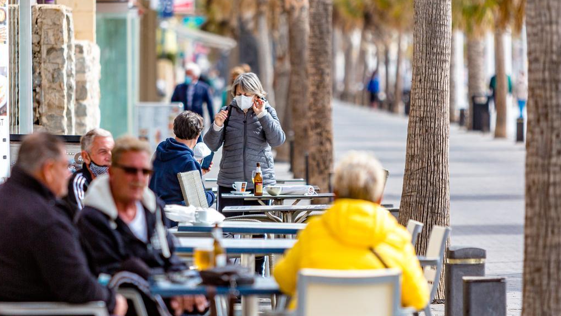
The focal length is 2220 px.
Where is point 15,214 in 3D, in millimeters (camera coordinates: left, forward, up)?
(1128, 9419, -240)

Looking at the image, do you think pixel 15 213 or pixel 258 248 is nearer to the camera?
pixel 15 213

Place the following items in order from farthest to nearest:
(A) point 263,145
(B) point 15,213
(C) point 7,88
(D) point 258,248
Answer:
1. (A) point 263,145
2. (C) point 7,88
3. (D) point 258,248
4. (B) point 15,213

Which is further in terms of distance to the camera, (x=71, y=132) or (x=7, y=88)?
(x=71, y=132)

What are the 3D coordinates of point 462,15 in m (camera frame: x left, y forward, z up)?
(-5.49, 66.89, 4.29)

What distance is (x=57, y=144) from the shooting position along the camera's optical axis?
384 inches

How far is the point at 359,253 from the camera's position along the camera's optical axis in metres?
9.80

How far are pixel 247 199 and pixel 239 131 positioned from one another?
4.54 feet

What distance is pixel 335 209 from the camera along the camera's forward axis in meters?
9.74

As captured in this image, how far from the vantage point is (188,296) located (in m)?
10.5

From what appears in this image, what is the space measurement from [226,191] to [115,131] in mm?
21305

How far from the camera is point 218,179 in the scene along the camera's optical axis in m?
20.6

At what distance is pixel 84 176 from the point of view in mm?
14230

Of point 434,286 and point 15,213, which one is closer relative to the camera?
point 15,213

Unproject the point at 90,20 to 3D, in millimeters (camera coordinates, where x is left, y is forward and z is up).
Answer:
(2564, 29879, 1856)

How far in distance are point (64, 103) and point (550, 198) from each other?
14.0 m

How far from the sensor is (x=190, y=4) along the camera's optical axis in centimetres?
6979

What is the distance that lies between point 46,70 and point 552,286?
13802mm

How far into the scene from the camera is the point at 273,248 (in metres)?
12.3

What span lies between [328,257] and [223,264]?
885 mm

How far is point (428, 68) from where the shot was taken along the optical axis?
1763 centimetres

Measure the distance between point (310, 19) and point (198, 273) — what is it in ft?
71.7

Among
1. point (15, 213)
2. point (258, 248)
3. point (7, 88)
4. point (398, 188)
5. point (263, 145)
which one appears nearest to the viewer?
point (15, 213)
